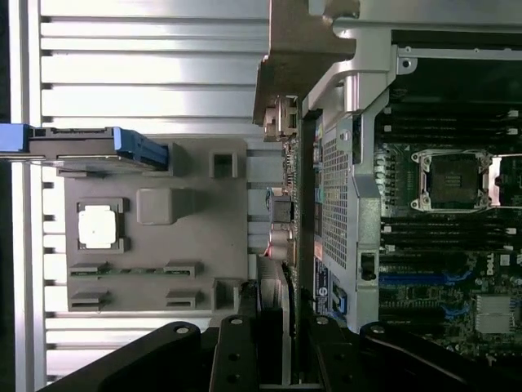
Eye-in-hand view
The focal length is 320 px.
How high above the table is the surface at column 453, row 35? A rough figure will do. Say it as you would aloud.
seventeen centimetres
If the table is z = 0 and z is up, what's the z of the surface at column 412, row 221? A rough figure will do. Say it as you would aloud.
two centimetres
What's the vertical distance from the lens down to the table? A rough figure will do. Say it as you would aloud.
thirty-nine centimetres
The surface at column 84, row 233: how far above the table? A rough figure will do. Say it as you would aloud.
two centimetres
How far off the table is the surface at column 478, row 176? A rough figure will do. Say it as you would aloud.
two centimetres
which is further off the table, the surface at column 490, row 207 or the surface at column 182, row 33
the surface at column 490, row 207
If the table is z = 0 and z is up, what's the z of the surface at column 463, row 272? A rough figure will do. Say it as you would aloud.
two centimetres
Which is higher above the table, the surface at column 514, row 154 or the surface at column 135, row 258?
the surface at column 514, row 154
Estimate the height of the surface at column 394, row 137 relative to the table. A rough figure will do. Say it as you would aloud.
two centimetres
